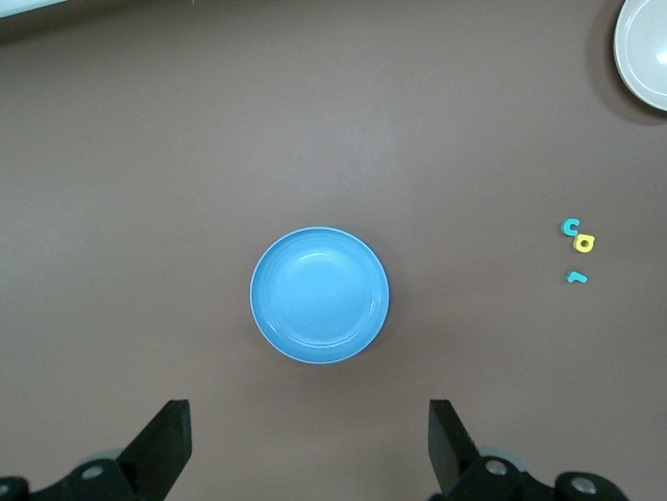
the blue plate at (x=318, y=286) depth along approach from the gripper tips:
43 cm
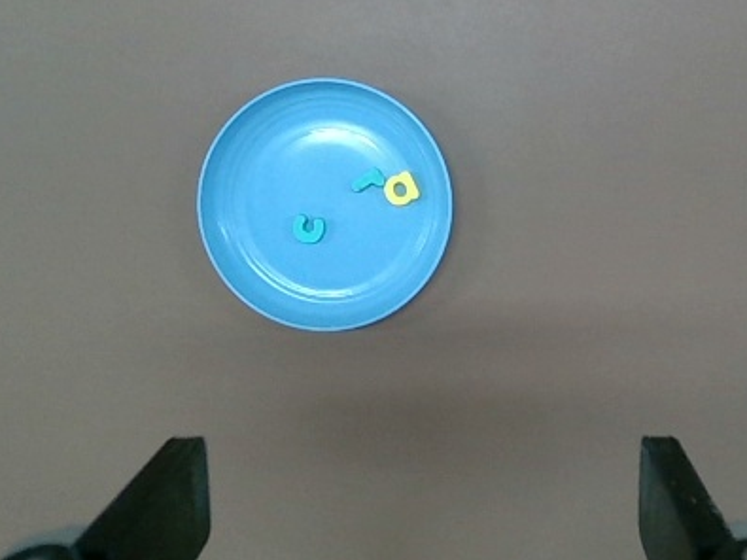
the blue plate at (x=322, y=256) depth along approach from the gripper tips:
42 cm
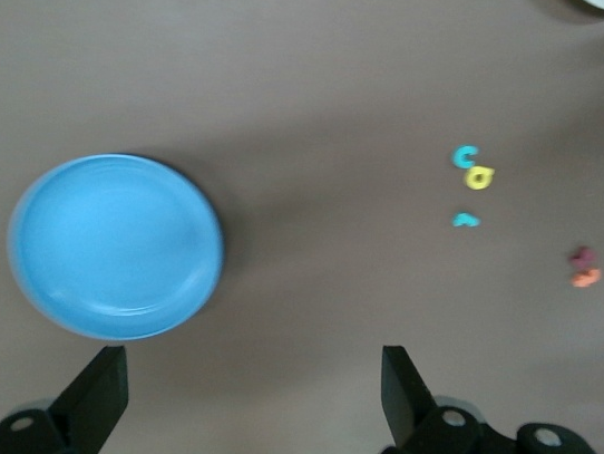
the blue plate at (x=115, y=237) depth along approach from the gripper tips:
27 cm
